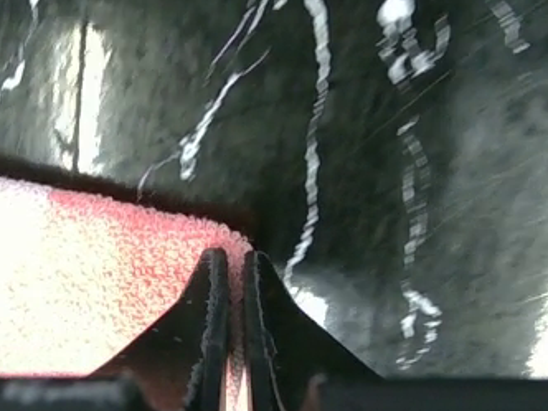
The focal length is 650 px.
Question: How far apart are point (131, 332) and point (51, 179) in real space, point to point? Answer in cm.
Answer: 4.3 cm

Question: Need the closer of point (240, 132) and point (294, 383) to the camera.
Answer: point (294, 383)

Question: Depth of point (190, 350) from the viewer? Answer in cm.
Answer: 9.0 cm

